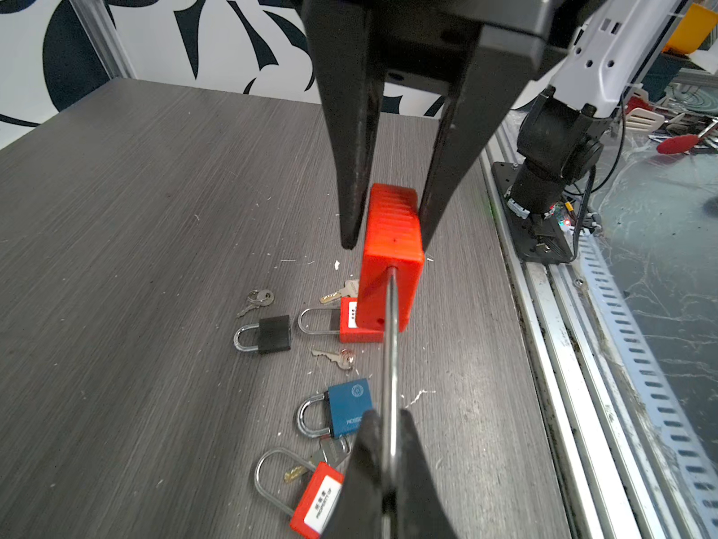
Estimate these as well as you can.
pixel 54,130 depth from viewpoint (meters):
0.504
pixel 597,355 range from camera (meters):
0.295
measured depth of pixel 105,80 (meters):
0.644
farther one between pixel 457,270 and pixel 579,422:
pixel 457,270
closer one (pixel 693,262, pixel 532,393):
pixel 532,393
